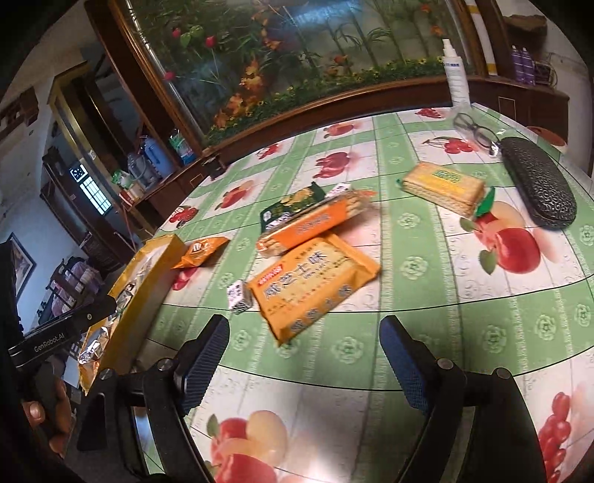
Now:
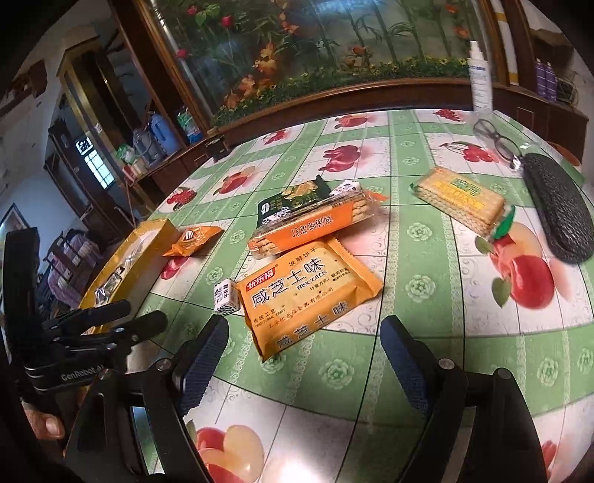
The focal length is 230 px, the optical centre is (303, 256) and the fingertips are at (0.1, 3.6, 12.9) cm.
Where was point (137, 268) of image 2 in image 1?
[148, 283]
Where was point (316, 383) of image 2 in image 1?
[330, 361]
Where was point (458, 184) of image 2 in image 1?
[440, 174]
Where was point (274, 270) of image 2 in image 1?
[282, 266]
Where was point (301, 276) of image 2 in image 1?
[306, 268]
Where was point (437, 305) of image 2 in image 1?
[430, 280]
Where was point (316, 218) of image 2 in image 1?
[315, 216]
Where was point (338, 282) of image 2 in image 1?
[340, 268]
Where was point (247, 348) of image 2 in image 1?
[262, 339]
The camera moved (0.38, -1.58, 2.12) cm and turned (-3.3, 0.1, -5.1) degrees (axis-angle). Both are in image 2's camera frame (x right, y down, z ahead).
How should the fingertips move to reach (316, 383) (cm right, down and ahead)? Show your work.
Same point in image 1: (330, 361)
Lens distortion: too large to triangulate
Estimated depth ~ 13.0 cm
Right of the camera ~ 0.9 cm
Down from the camera ~ 8.2 cm
From the fingertips = (right, down, depth) - fingertips = (0.9, 8.2, 13.0) - (0.1, 3.6, 12.9) = (0.8, 4.6, 0.1) cm
Between the fingers? no
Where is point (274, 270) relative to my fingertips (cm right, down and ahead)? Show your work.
Same point in image 1: (282, 266)
Lens distortion: small
With the camera's turn undone = (282, 266) rotated by (3.3, -0.1, 5.1) degrees = (281, 251)
Shift in y = 251 - 270 = -19 px
Pixels from centre = 251 - 256 = -5 px
Depth = (focal length * move down - pixels from centre * move ahead) / shift = (230 * (-1.58) - (-5) * 2.12) / (-19) = (-363.4 - (-10.6)) / (-19) = -352.8 / (-19) = 18.6 cm
Right of the camera = (x - centre x) * depth / focal length = (274 - 303) * 18.6 / 230 = -2.3 cm
Down from the camera = (y - centre y) * depth / focal length = (270 - 256) * 18.6 / 230 = 1.1 cm
From the fingertips = (right, down, depth) - fingertips = (-2.3, 1.1, 18.6) - (0.1, 3.6, 12.9) = (-2.4, -2.5, 5.7) cm
Between the fingers? no
